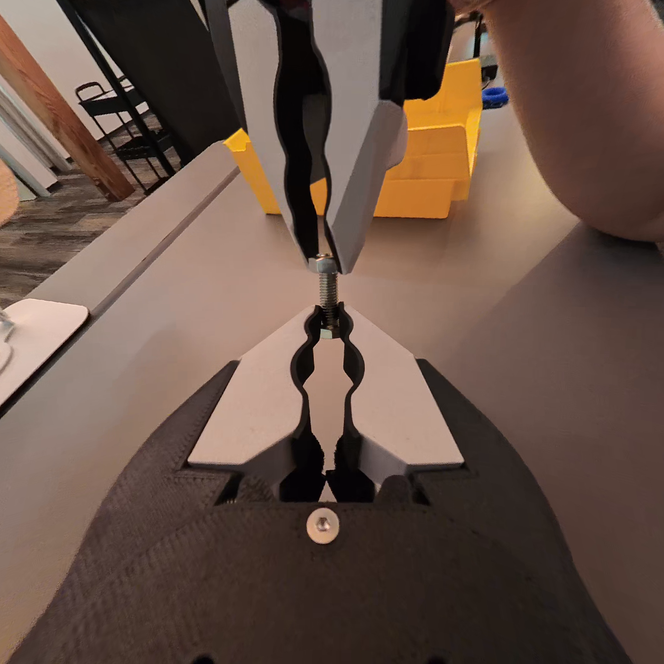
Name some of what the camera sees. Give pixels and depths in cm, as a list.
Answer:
- grey table (467, 359): 22.6 cm
- yellow bin (431, 172): 29.8 cm

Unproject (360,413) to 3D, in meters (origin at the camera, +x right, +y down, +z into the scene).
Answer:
(0.008, 0.022, 0.076)

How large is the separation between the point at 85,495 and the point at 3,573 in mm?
59

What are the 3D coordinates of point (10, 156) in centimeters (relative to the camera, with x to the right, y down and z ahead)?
(-313.1, -171.1, 271.1)

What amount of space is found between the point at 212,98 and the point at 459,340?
3.547 feet

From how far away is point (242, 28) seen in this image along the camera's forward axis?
4.19 inches

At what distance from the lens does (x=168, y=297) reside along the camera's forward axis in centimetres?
34.9

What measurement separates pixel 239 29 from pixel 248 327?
222mm

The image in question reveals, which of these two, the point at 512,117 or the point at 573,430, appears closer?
the point at 573,430

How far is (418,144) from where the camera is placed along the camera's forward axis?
0.278 m

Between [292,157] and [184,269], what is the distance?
0.321 m

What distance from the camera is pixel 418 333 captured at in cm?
25.0

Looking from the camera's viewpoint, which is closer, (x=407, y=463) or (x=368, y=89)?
(x=407, y=463)

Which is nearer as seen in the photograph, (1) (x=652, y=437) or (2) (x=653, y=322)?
(1) (x=652, y=437)

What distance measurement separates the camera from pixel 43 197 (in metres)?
3.024

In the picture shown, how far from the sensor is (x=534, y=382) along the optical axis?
0.206m

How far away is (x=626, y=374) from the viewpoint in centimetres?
19.7

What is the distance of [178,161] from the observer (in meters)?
2.807
